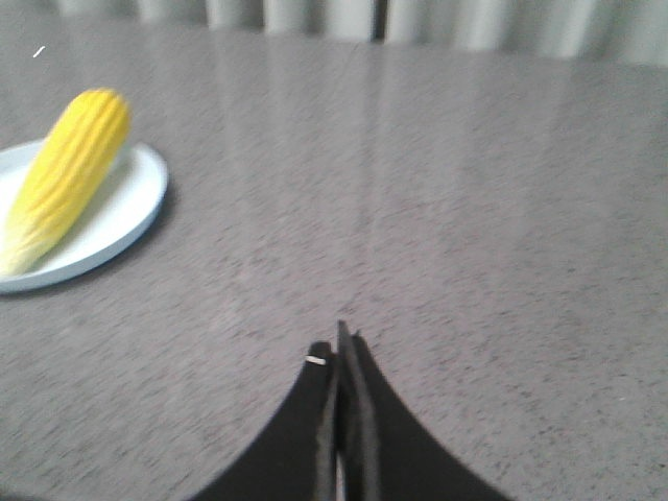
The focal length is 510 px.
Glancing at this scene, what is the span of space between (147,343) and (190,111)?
0.32 m

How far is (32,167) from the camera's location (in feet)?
1.28

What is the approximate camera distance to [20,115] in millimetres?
557

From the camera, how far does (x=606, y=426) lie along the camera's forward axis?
0.923 feet

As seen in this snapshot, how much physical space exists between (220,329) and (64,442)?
103 mm

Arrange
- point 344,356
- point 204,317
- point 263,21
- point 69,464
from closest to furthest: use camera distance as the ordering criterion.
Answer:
point 344,356 < point 69,464 < point 204,317 < point 263,21

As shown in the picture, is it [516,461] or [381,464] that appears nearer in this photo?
[381,464]

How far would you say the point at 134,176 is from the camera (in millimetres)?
455

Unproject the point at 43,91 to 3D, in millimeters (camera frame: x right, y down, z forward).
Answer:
(-333, -170, 601)

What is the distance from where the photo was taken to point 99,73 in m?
0.64

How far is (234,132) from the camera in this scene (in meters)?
0.53

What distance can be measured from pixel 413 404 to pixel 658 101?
501 millimetres

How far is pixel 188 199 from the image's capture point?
44.0cm

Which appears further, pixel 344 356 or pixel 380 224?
pixel 380 224

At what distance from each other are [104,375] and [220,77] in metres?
0.43

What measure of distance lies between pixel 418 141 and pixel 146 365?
1.100 ft

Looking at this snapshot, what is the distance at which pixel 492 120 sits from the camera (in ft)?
1.81

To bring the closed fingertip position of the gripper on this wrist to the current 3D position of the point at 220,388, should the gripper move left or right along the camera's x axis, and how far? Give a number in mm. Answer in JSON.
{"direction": "left", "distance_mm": 67}

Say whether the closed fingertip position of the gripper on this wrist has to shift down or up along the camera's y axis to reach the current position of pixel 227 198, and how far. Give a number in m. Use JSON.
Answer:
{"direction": "up", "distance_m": 0.066}

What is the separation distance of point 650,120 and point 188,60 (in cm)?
54.9

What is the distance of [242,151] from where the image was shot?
0.50 metres

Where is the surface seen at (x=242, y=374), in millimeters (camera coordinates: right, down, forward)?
(-52, 81, 306)

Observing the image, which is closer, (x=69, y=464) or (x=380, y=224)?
(x=69, y=464)

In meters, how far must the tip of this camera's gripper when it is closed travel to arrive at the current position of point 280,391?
0.19

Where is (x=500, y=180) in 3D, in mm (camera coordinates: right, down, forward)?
(153, -52, 464)

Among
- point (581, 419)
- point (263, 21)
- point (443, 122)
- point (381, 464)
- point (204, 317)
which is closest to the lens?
point (381, 464)

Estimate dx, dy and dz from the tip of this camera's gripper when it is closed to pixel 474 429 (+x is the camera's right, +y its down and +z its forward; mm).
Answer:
(75, 71, 163)
